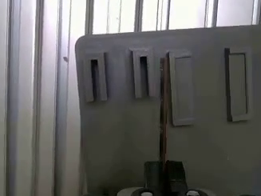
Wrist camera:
Operator: Range to pixel <201, 78>?
1) 25.1 centimeters 2) 42.8 centimeters
Robot: 1)
Operator: Pixel <139, 50> — depth?
1) 23.3 centimeters 2) 83.7 centimeters 3) 54.7 centimeters 4) 35.7 centimeters
Robot: 1)
Operator: Find out if pixel <255, 15> is farther than 30 centimeters from the camera
1) Yes 2) No
Robot: 2)
Operator: Roughly how far is pixel <110, 157> from pixel <255, 15> in the actual scene?
1) 16.6 centimeters 2) 32.0 centimeters
Robot: 1)
